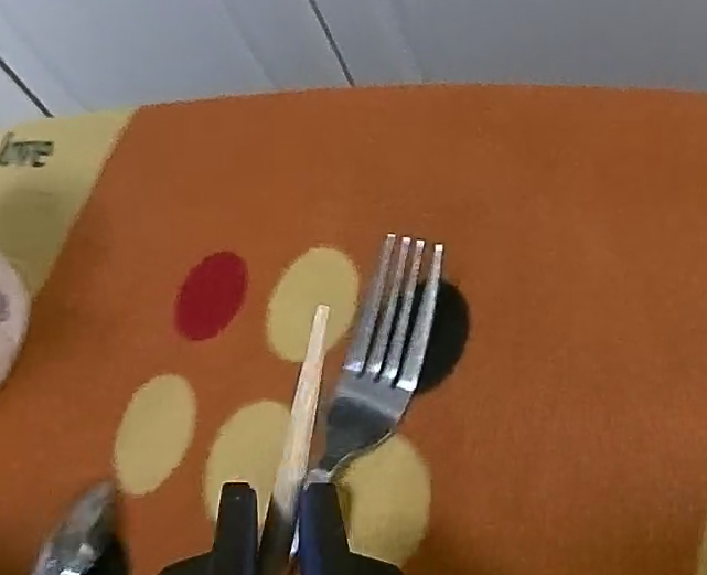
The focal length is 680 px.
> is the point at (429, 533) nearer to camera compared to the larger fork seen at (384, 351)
yes
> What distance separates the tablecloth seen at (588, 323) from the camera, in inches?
7.4 in.
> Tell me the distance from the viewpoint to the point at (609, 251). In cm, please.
I'd estimate 19.7 cm.
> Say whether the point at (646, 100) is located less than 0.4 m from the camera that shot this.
yes
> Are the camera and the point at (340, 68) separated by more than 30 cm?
yes
